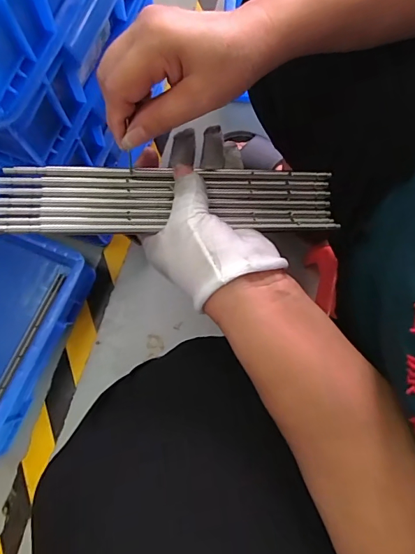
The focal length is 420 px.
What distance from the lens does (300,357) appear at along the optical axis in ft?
0.879

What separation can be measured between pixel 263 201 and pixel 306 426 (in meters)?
0.161

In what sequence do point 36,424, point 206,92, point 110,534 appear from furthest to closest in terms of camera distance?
point 36,424
point 110,534
point 206,92

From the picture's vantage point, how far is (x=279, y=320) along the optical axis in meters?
0.266

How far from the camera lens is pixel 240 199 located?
0.323 m

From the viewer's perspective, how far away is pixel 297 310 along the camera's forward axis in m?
0.274

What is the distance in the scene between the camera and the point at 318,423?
262 millimetres

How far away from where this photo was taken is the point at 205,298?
0.261m

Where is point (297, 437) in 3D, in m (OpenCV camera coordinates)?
(0.054, 0.090, 0.268)

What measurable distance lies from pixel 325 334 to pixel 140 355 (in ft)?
1.470

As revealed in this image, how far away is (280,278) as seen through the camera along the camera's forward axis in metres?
0.277

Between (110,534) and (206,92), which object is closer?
(206,92)

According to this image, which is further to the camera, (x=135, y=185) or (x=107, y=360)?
(x=107, y=360)

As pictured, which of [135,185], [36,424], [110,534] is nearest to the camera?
[110,534]

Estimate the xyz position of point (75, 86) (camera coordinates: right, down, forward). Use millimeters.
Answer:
(-134, -197, 396)

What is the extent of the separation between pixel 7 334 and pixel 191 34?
0.590 m

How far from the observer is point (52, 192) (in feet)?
0.950

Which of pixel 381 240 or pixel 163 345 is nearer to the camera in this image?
pixel 381 240

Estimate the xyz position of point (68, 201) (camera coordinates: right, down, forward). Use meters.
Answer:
(-0.099, -0.057, 0.290)

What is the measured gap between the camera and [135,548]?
0.271 meters

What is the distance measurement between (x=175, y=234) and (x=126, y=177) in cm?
6.9

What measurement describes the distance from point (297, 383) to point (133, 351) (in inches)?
17.85

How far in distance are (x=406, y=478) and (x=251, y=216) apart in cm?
18.6
